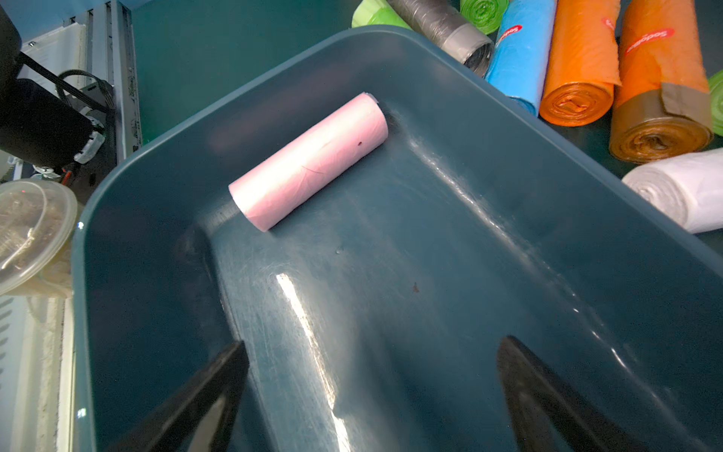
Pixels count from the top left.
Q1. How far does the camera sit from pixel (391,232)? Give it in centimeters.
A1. 19.5 centimeters

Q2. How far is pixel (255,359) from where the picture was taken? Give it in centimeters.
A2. 17.4 centimeters

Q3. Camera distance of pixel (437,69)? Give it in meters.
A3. 0.173 meters

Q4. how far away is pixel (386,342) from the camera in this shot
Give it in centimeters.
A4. 16.7 centimeters

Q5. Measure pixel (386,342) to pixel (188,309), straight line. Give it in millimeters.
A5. 137 millimeters

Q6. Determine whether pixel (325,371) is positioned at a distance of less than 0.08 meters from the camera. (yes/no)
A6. No

